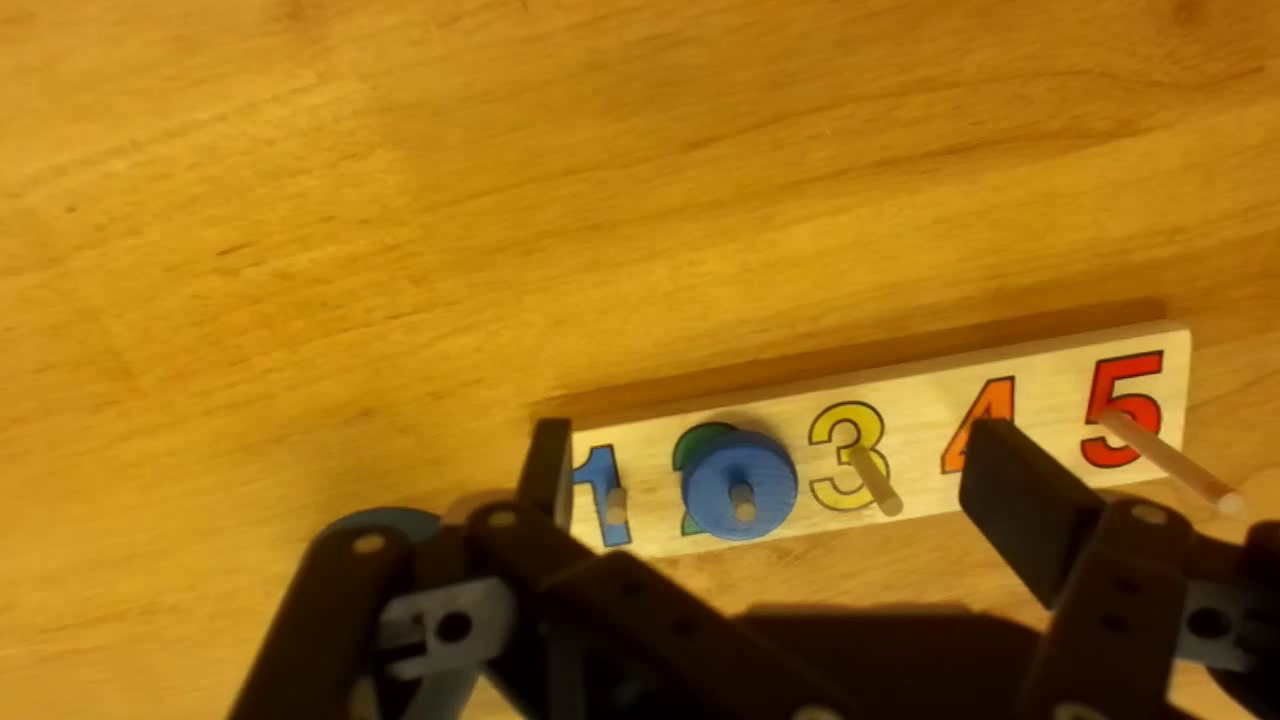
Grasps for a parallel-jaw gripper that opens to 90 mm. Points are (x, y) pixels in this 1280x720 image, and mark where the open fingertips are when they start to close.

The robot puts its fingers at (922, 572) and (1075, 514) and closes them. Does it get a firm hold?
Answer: No

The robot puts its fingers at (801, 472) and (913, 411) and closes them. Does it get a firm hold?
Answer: No

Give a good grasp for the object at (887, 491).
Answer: [[838, 503], [913, 457]]

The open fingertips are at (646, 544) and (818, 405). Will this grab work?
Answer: Yes

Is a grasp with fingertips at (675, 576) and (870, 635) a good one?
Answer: No

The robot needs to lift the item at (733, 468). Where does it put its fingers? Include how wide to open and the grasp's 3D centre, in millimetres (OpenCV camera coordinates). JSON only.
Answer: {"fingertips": [[650, 456], [821, 509]], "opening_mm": 62, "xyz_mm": [32, 40, 245]}

